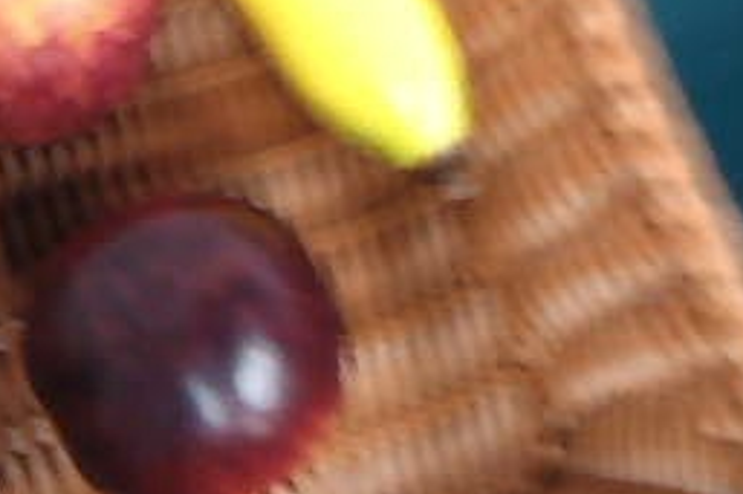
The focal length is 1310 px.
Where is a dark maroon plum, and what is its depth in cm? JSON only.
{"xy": [180, 327], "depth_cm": 22.8}
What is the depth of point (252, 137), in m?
0.303
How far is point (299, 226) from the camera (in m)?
0.300
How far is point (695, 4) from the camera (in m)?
0.343
